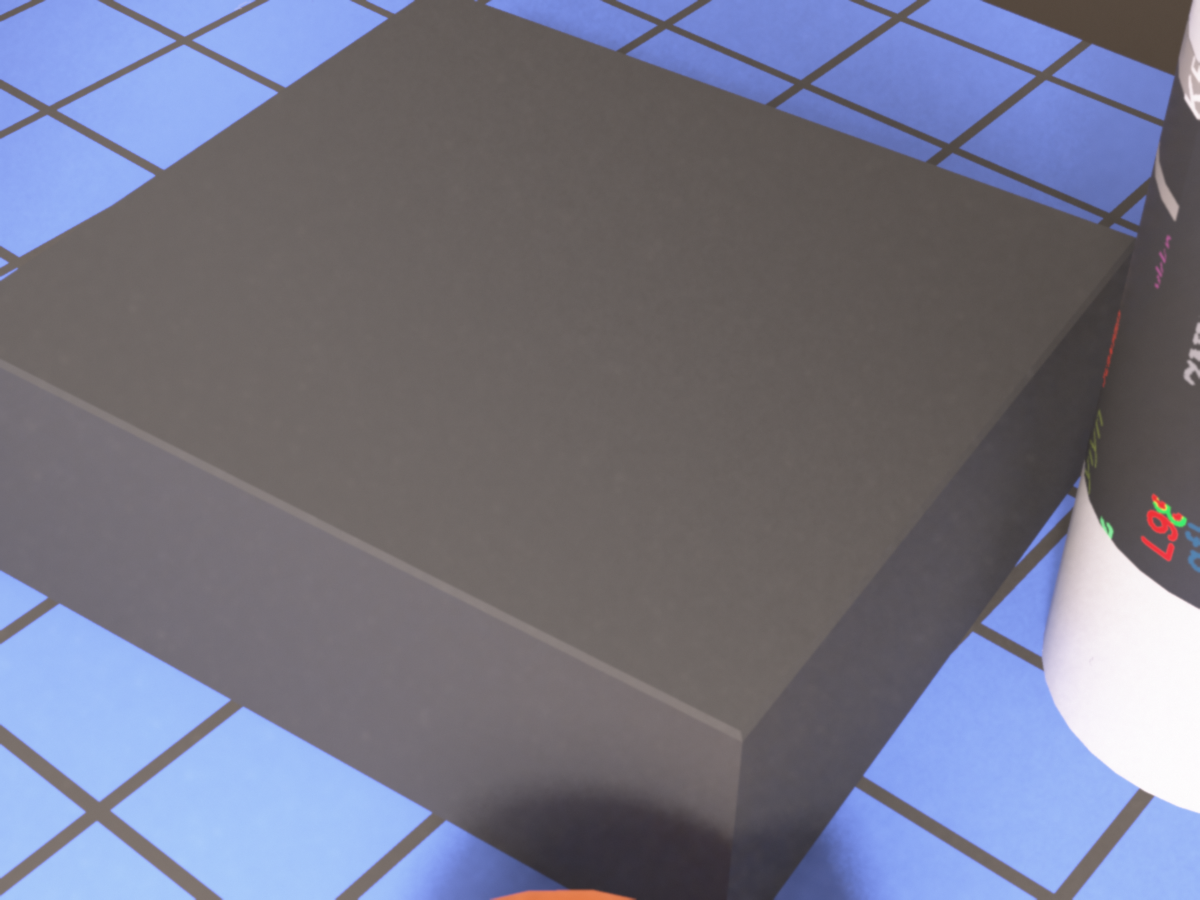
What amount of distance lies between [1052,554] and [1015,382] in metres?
0.057

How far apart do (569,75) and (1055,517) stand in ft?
0.383

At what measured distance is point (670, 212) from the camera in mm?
337

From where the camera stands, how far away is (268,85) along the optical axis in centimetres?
46.0

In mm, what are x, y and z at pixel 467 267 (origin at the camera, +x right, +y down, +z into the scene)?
(-21, -29, 325)

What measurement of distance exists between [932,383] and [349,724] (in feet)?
0.331

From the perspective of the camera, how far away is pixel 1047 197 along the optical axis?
0.433 metres

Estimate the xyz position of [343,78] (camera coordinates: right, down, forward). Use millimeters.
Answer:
(-46, -66, 366)

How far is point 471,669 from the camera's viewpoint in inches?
11.00

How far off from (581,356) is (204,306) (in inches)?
2.33

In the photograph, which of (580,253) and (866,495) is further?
(580,253)

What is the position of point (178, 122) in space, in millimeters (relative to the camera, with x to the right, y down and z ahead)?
(-92, -72, 448)

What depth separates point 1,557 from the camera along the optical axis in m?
0.341

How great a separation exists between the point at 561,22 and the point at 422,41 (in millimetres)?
113

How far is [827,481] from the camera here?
0.948ft

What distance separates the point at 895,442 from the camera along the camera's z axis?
0.295 m

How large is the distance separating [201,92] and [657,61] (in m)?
0.104

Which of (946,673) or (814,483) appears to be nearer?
(814,483)

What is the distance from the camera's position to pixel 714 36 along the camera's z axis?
0.479 metres

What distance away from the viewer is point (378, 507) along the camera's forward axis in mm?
283
